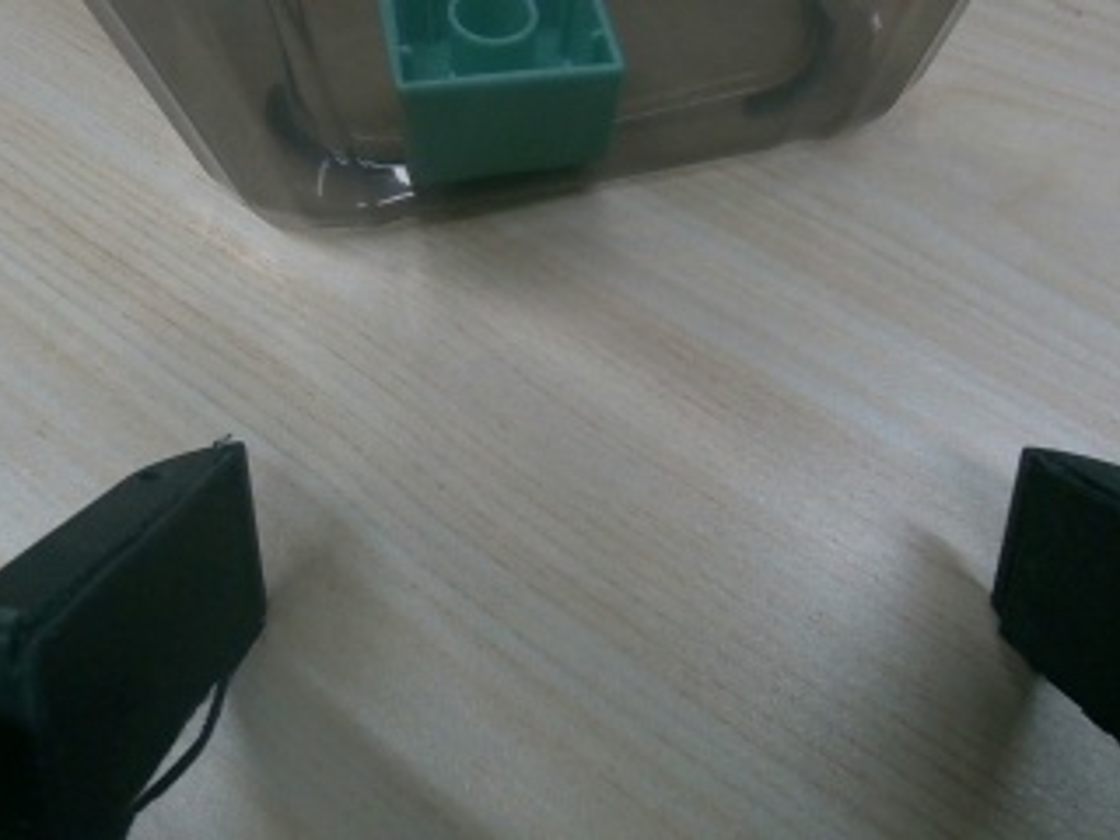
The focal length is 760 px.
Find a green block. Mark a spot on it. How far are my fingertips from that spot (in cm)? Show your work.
Where the fingertips would meet: at (619, 464), depth ≈ 11.2 cm
Green block: at (505, 64), depth ≈ 10.8 cm
Ahead = object depth - fingertip depth = 10.8 - 11.2 = -0.4 cm
Right of the fingertips ≈ -1.6 cm
Down from the fingertips ≈ -5.7 cm
Distance = √(ahead² + right² + down²) = √((-0.4)² + (-1.6)² + (-5.7)²) = 5.9 cm
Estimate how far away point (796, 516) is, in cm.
10.2
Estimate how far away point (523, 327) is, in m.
0.12
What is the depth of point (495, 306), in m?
0.12
